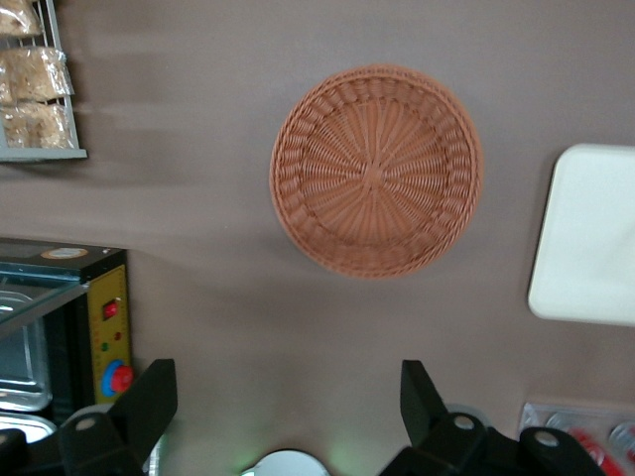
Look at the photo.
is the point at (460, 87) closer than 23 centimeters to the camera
nope

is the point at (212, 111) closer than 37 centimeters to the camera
nope

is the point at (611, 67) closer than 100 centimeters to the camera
yep

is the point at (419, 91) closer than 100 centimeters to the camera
yep

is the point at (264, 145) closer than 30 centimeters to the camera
nope

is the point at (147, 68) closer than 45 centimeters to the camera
nope

